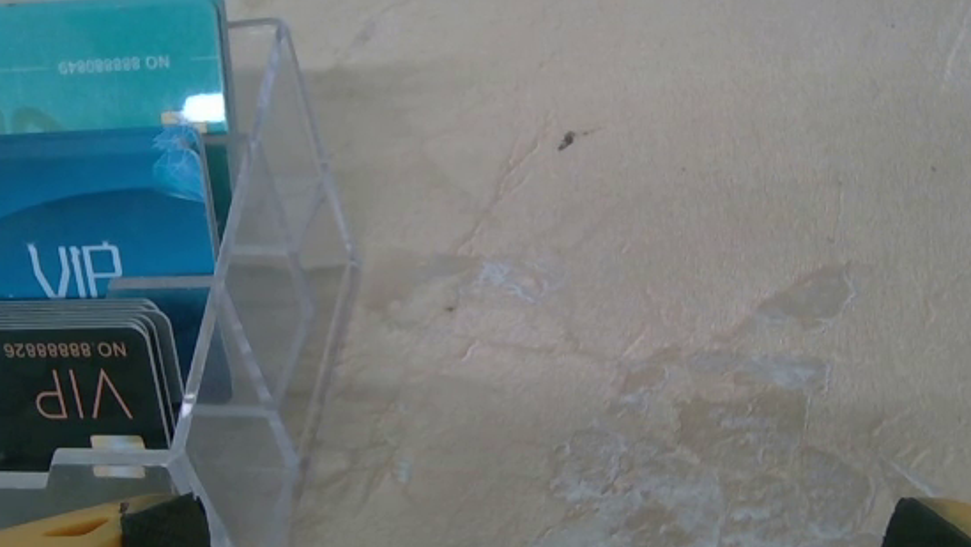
To grab the teal credit card located at <140, 61>, should the operator jog the gripper to the left or right, as seen in the camera image? Format: JSON Answer: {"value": "left"}
With pixel x increasing to the right, is the image centre's x minus the black card located at <53, 388>'s x-coordinate positive or negative? Format: JSON Answer: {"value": "positive"}
From the camera's view, to sweep the black card located at <53, 388> away from the gripper, do you sweep to the right? Format: JSON Answer: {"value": "no"}
If the teal credit card located at <140, 61> were moved farther out on its current side of the gripper, which way would it go in the image, left or right? Format: JSON Answer: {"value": "left"}
